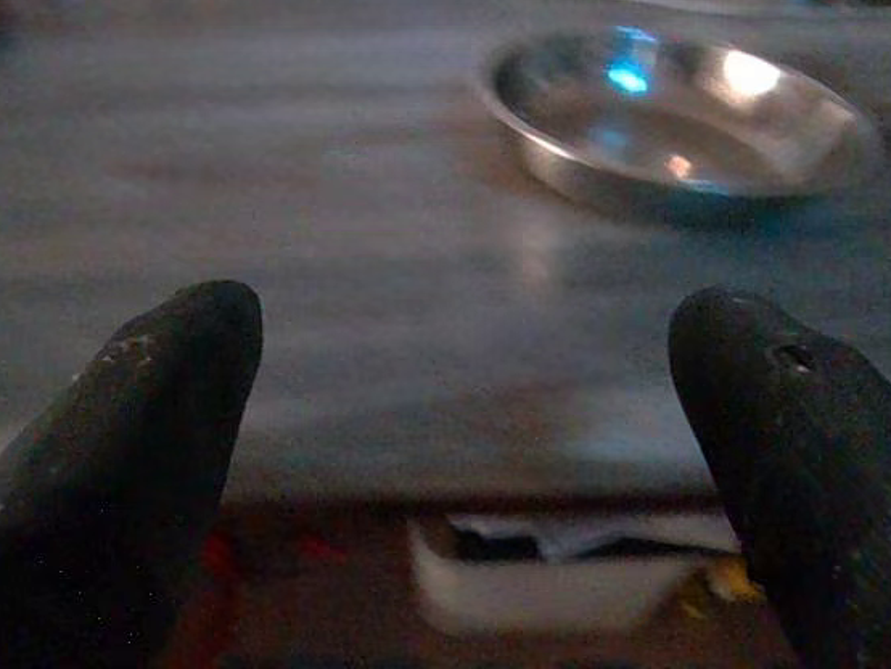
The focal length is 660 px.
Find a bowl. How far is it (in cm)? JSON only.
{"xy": [636, 121], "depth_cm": 26.7}
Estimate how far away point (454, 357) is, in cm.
16.6
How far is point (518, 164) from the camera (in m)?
0.237
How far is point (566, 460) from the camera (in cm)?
14.7
